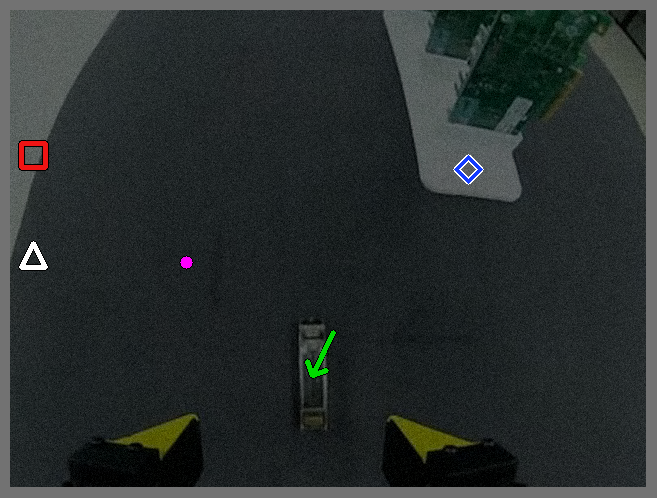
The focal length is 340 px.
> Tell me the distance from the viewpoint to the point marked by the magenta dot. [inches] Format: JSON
{"value_in": 7.6}
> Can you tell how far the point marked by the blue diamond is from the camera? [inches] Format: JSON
{"value_in": 8.8}
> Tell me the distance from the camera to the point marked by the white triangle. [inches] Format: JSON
{"value_in": 7.4}
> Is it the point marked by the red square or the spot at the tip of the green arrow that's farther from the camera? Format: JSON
{"value": "point marked by the red square"}
